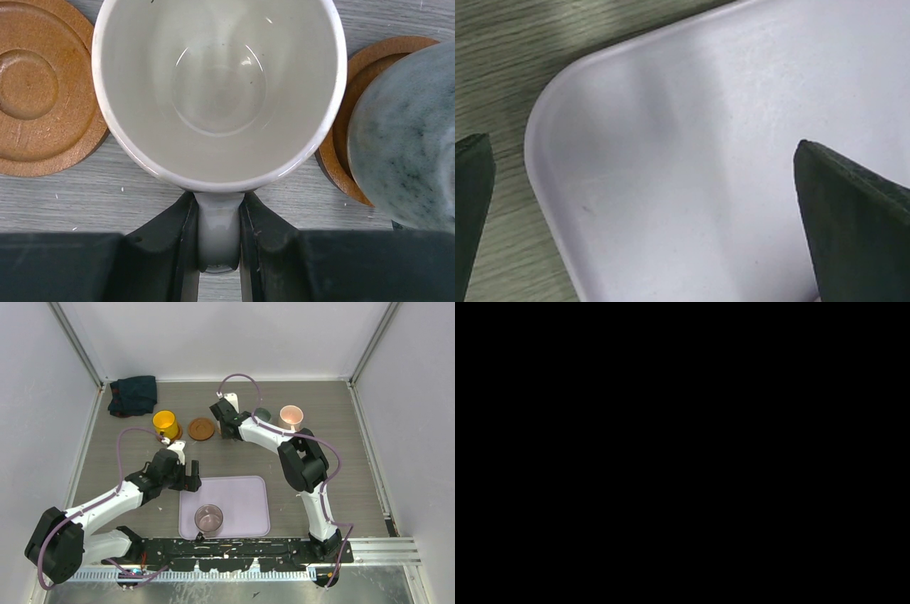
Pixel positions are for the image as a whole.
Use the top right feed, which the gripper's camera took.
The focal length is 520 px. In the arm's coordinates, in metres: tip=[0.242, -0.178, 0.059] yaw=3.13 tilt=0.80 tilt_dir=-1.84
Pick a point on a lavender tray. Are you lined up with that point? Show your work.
Lavender tray: at (783, 99)
Where the gripper would land if lowered straight down: (613, 121)
Offset right in the image ≈ 0.070 m
Offset up in the image ≈ 0.007 m
Image right, in the arm's axes = (cos(yaw), sin(yaw)) = (cos(3.13), sin(3.13)) = (-1.000, 0.012)
Image up, in the arm's axes = (-sin(yaw), cos(yaw)) = (-0.012, -1.000)
Move = offset right × image right + offset up × image up = 0.070 × (-1.000, 0.012) + 0.007 × (-0.012, -1.000) = (-0.070, -0.006) m
Goal = tip + move = (0.242, -0.178) + (-0.070, -0.006) = (0.172, -0.184) m
Length of the move = √((-0.070)² + (-0.006)²) = 0.070 m
Lined up (within 0.02 m)? 0.070 ≥ 0.02, so no
